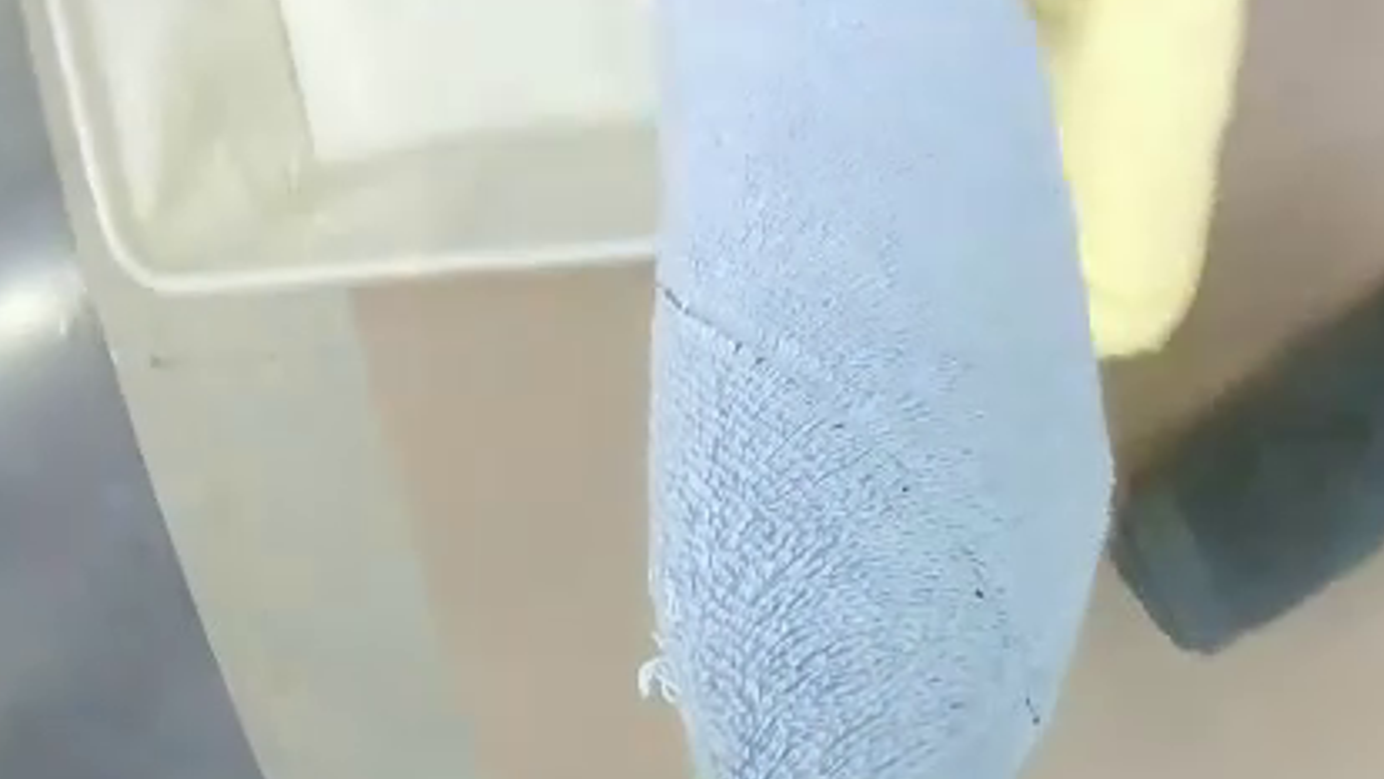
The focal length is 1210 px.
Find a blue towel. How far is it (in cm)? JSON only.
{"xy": [877, 419], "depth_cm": 13.6}
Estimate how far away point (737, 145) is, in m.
0.155
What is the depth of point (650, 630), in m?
0.614
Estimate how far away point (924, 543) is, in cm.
13.1
